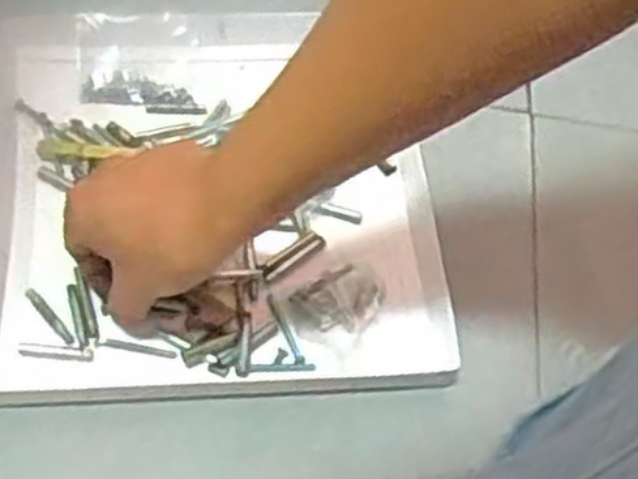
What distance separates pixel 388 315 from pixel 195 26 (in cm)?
20.5

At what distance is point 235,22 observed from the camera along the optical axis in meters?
0.55

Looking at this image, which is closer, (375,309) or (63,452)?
(63,452)

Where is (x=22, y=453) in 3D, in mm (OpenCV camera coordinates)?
(-135, 98, 423)

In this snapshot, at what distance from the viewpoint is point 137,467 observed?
0.43 m

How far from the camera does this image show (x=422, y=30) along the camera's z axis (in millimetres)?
290

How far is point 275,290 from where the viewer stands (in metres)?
0.48

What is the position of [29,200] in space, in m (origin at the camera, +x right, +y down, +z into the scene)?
(-0.150, -0.020, 0.480)

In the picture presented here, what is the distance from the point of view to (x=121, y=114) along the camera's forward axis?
522mm

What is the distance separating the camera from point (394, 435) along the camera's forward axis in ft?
1.48

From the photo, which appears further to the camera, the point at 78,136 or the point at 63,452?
the point at 78,136

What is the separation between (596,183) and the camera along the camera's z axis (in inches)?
22.09

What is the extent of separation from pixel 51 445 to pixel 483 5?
0.918 ft

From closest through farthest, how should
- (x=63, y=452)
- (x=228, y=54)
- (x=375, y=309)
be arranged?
1. (x=63, y=452)
2. (x=375, y=309)
3. (x=228, y=54)

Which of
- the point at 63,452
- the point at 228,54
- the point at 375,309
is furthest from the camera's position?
the point at 228,54

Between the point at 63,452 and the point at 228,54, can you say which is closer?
the point at 63,452

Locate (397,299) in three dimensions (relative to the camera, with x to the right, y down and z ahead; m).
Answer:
(0.039, 0.030, 0.477)

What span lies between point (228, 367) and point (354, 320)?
0.220ft

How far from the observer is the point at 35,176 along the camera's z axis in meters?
0.49

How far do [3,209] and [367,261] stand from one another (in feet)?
0.61

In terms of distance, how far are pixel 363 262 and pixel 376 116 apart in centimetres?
18.0

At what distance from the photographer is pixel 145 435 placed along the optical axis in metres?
0.44

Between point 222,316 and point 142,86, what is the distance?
15.2 cm
